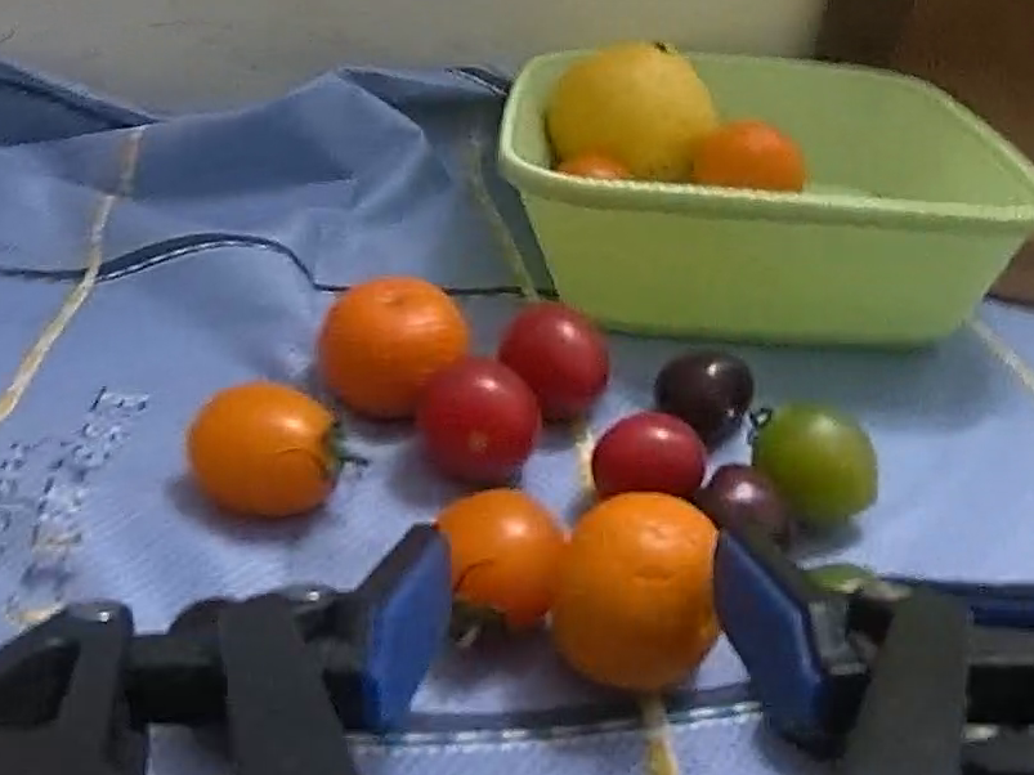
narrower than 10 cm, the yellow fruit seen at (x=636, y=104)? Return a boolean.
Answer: true
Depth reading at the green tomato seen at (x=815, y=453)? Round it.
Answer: approx. 22 cm
